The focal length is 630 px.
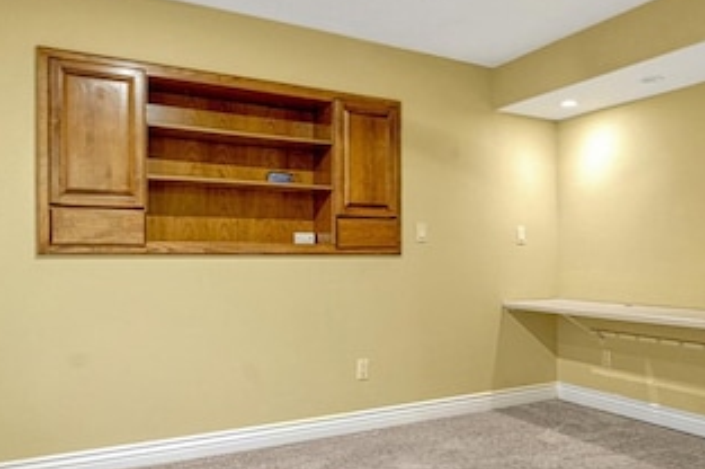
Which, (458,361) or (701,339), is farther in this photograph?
(458,361)

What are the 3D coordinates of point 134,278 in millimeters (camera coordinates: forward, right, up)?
(3576, -1166, -250)

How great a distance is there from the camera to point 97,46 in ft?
11.6

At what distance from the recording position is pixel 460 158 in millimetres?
4594

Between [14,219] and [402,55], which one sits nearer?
[14,219]

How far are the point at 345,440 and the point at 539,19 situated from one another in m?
2.83

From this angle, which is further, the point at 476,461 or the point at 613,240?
the point at 613,240

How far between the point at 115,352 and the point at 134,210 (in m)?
0.77

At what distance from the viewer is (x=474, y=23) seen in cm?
388

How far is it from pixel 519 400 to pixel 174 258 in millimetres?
2742

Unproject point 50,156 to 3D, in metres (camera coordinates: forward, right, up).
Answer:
(3.40, -1.50, 0.38)

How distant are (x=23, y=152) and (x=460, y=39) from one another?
264 cm

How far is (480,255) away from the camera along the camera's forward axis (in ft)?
15.2

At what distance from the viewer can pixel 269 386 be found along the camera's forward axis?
3.87 m

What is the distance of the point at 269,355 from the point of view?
3886mm

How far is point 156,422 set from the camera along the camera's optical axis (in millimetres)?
3572

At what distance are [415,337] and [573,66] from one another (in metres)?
2.07

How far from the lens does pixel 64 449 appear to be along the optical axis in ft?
11.0

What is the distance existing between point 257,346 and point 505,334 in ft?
6.32

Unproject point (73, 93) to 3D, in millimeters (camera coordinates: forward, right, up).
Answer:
(3475, -1416, 717)

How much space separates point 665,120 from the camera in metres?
4.07
